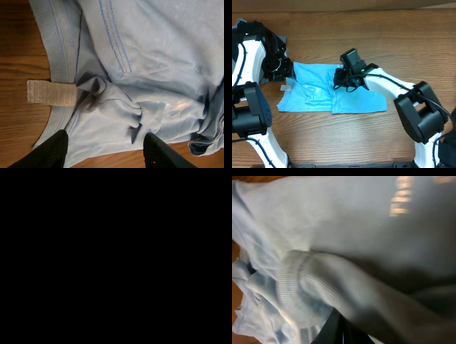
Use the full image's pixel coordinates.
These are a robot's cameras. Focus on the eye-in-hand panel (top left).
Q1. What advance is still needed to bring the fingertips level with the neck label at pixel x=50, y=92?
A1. 6.5 centimetres.

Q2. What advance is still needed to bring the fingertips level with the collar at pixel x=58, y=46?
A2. 6.4 centimetres.

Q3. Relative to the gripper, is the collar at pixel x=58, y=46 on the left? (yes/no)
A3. Yes.

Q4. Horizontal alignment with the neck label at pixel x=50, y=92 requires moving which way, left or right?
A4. Left.

